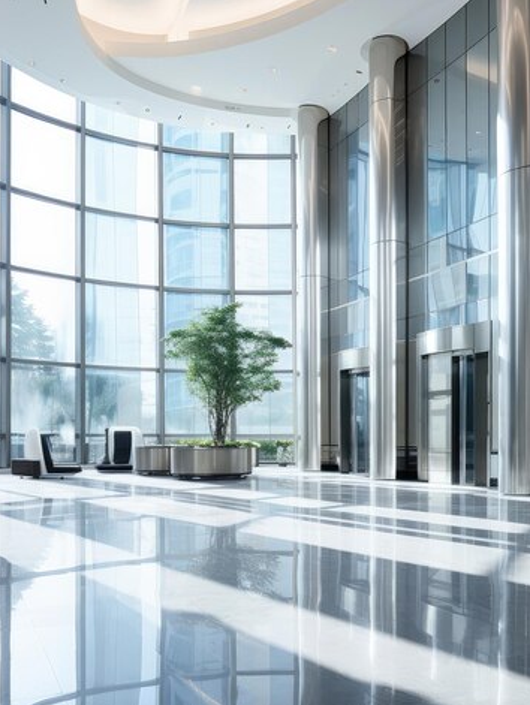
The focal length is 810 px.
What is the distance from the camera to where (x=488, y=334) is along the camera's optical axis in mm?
14210

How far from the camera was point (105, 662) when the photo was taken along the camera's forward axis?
3584 millimetres

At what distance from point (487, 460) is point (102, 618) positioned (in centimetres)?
1095

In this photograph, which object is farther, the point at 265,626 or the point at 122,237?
the point at 122,237

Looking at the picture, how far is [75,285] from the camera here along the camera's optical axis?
2330cm

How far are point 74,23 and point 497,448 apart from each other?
37.6 feet

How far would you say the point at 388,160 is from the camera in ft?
56.2

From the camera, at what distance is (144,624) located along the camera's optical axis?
425cm

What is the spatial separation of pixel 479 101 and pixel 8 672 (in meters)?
13.8

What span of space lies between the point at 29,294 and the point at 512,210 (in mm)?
14061

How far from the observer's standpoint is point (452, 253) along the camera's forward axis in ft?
51.0

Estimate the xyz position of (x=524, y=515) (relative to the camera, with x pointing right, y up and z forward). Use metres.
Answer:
(3.03, -1.91, 9.36)

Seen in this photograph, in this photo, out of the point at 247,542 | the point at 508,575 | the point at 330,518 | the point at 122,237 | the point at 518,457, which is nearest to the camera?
the point at 508,575

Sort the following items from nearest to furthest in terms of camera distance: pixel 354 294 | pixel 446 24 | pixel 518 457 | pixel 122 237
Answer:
pixel 518 457, pixel 446 24, pixel 354 294, pixel 122 237

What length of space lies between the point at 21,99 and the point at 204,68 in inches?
235

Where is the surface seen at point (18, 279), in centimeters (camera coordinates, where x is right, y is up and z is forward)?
(-657, 196, 2174)

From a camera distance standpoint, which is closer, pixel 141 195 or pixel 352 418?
pixel 352 418

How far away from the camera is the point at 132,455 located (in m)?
21.6

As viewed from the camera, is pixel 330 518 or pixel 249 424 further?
pixel 249 424

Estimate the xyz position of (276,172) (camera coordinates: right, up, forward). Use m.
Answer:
(0.37, 5.85, 26.25)

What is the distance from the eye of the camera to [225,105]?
21.4m

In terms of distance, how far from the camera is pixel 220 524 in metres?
8.78

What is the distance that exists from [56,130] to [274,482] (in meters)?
12.7
